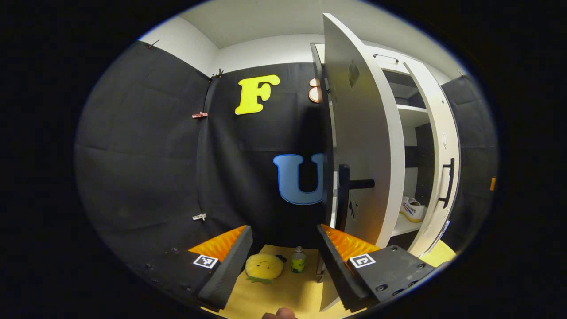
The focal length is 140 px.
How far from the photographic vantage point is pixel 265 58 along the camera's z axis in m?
0.824

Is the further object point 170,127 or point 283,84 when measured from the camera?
point 283,84

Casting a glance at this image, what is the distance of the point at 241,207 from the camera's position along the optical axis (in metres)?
0.783

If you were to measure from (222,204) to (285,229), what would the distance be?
427 mm

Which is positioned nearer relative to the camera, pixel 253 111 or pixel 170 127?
pixel 170 127

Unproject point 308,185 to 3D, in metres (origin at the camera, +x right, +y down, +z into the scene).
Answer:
(0.136, 0.155, 0.743)

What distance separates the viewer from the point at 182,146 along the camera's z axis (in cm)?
64.9

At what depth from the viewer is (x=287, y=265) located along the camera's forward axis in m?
0.527

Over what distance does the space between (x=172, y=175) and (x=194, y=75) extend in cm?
77.4

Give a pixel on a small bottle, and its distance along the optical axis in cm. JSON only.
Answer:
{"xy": [298, 261], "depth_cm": 47.5}

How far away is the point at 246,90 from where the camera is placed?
0.817 metres

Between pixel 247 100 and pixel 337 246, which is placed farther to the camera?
pixel 247 100

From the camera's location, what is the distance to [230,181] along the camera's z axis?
0.793 metres

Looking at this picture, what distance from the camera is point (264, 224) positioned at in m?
0.766

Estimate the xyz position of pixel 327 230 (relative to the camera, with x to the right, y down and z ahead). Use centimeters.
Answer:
(4.8, 8.5, 13.1)

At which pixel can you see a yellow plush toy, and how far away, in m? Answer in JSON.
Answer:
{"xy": [265, 267], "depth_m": 0.423}

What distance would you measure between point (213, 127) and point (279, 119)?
0.423 m

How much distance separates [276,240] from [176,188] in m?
0.684

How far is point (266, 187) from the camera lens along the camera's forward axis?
77.0cm
